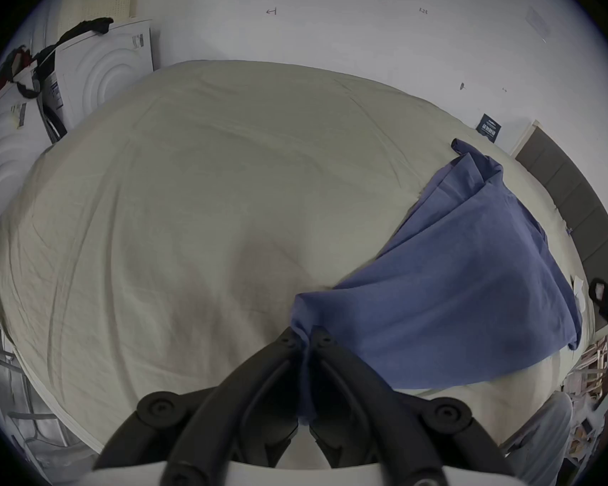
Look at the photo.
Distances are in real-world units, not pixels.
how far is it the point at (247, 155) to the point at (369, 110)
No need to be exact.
0.32 metres
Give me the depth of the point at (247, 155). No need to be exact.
0.21 metres
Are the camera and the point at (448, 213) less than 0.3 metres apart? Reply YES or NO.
YES
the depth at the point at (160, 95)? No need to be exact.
0.32 metres
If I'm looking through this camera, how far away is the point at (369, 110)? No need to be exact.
0.36 metres
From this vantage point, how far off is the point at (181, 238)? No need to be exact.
0.14 metres
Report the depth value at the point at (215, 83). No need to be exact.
0.36 metres
